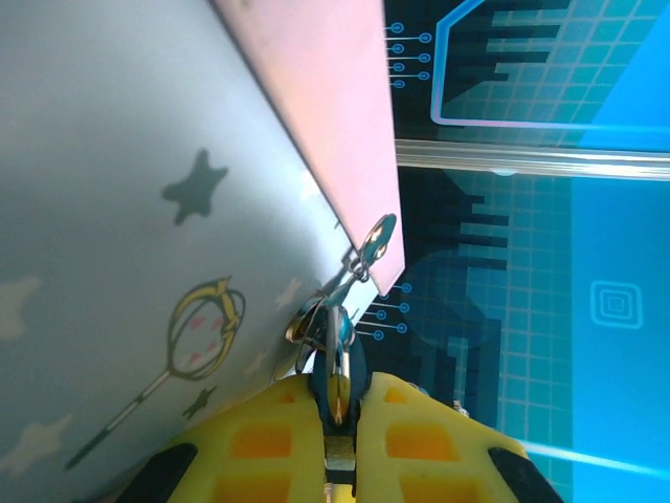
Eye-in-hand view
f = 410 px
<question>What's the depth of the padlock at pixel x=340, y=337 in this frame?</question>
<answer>It's about 0.08 m away.</answer>
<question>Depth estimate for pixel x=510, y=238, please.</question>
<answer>Somewhere near 0.74 m.</answer>
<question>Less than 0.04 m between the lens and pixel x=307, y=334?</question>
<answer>no</answer>
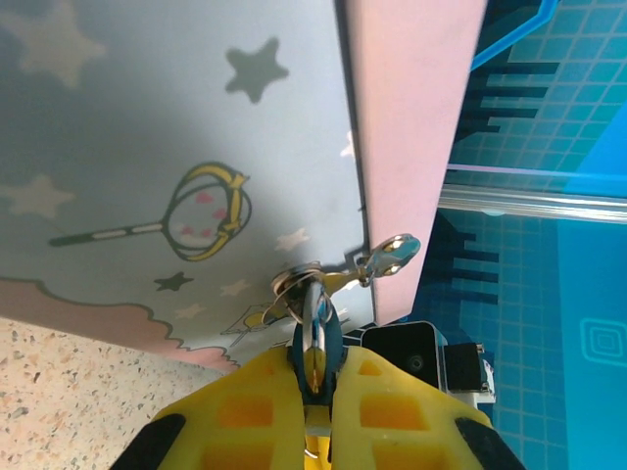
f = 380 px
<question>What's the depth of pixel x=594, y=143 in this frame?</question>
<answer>It's about 0.62 m away.</answer>
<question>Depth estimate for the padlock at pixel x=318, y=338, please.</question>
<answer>Somewhere near 0.08 m.</answer>
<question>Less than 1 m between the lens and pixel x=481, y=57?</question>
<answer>yes</answer>
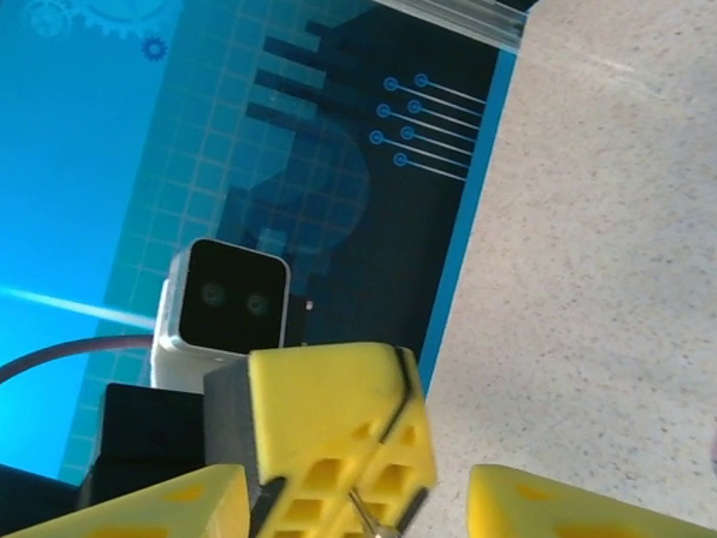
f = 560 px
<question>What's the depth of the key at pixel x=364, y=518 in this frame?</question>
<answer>It's about 0.13 m away.</answer>
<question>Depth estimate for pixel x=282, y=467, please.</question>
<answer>Somewhere near 0.12 m.</answer>
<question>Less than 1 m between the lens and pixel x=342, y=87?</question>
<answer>yes</answer>
